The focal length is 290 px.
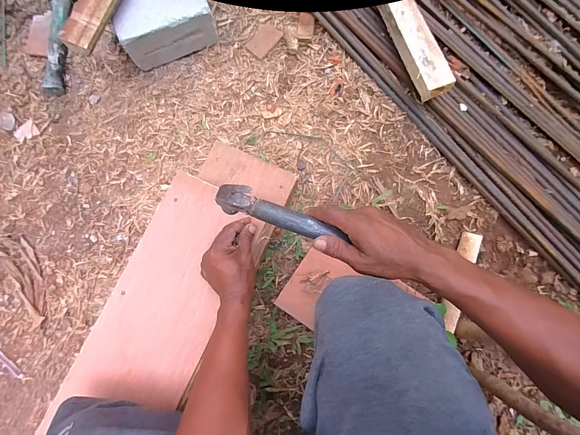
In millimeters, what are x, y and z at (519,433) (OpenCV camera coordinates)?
(475, 447, 607)

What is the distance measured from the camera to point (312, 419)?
1.079ft

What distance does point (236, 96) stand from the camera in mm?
707

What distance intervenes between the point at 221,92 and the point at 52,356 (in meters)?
0.693

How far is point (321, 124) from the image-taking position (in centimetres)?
68.5

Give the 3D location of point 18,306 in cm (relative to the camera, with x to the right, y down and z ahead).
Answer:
(-58.7, 19.3, 63.7)

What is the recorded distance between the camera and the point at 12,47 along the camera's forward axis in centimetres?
72.6

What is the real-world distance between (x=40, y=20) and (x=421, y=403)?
1.089 m

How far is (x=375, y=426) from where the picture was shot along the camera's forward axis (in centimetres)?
25.4

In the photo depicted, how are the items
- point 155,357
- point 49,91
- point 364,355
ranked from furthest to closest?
point 49,91 > point 155,357 > point 364,355

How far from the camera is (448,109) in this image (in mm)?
664

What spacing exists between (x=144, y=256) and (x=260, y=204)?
0.918ft

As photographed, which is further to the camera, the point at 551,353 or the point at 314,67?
the point at 314,67

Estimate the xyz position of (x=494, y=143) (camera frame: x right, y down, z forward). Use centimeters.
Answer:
(46.0, -16.7, 66.1)

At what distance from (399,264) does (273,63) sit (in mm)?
602

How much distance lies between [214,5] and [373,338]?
2.754 feet

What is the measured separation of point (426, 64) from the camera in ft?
1.953

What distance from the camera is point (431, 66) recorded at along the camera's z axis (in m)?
0.595

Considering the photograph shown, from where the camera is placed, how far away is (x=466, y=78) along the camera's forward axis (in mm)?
686

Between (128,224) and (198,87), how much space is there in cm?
36.2

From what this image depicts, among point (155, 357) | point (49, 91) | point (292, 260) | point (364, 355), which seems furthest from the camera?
point (49, 91)

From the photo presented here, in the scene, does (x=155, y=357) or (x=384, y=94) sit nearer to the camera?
(x=155, y=357)

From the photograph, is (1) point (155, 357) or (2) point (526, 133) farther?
(2) point (526, 133)
